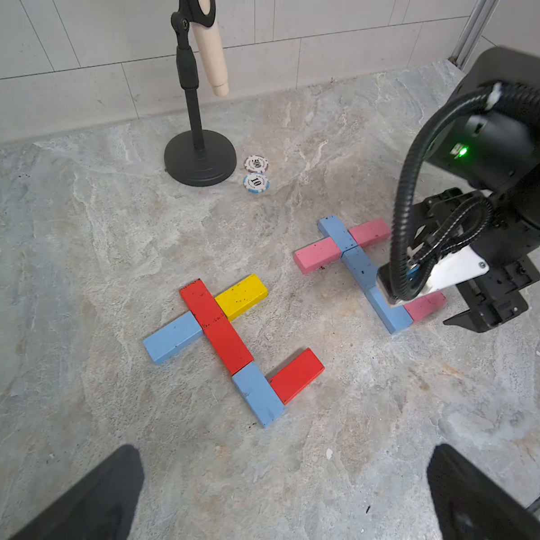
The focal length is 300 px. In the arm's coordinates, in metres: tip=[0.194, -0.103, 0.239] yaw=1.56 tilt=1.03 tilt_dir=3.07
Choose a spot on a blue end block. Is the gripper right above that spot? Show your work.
Blue end block: at (264, 402)
Going straight down, the gripper lands at: (262, 472)
Offset right in the picture ~ -0.002 m
Offset up in the picture ~ 0.059 m
Picture right, in the arm's axes = (cos(yaw), sin(yaw)) = (cos(1.56), sin(1.56)) = (0.011, 1.000)
Picture up, in the arm's axes = (-sin(yaw), cos(yaw)) = (-1.000, 0.011)
Move = offset right * picture right + offset up * picture up = -0.002 * (0.011, 1.000) + 0.059 * (-1.000, 0.011) = (-0.059, -0.001) m
Target = tip + move = (0.194, -0.103) + (-0.059, -0.001) = (0.135, -0.104) m
Distance to move = sqrt((-0.059)**2 + (-0.001)**2) = 0.059 m
Lined up (within 0.02 m)? 0.059 >= 0.02, so no
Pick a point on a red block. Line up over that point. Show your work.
Red block: at (294, 377)
Going straight down, the gripper lands at: (262, 472)
Offset right in the picture ~ 0.031 m
Offset up in the picture ~ 0.083 m
Picture right, in the arm's axes = (cos(yaw), sin(yaw)) = (cos(1.56), sin(1.56)) = (0.011, 1.000)
Picture up, in the arm's axes = (-sin(yaw), cos(yaw)) = (-1.000, 0.011)
Move = offset right * picture right + offset up * picture up = 0.031 * (0.011, 1.000) + 0.083 * (-1.000, 0.011) = (-0.083, 0.032) m
Target = tip + move = (0.194, -0.103) + (-0.083, 0.032) = (0.111, -0.071) m
Distance to move = sqrt((-0.083)**2 + 0.032**2) = 0.089 m
Lined up before moving (within 0.02 m)? 0.089 >= 0.02, so no
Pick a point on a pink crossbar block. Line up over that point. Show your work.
Pink crossbar block: at (318, 254)
Going straight down, the gripper lands at: (262, 472)
Offset right in the picture ~ 0.065 m
Offset up in the picture ~ 0.241 m
Picture right, in the arm's axes = (cos(yaw), sin(yaw)) = (cos(1.56), sin(1.56)) = (0.011, 1.000)
Picture up, in the arm's axes = (-sin(yaw), cos(yaw)) = (-1.000, 0.011)
Move = offset right * picture right + offset up * picture up = 0.065 * (0.011, 1.000) + 0.241 * (-1.000, 0.011) = (-0.240, 0.068) m
Target = tip + move = (0.194, -0.103) + (-0.240, 0.068) = (-0.046, -0.035) m
Distance to move = sqrt((-0.240)**2 + 0.068**2) = 0.249 m
Lined up before moving (within 0.02 m)? 0.249 >= 0.02, so no
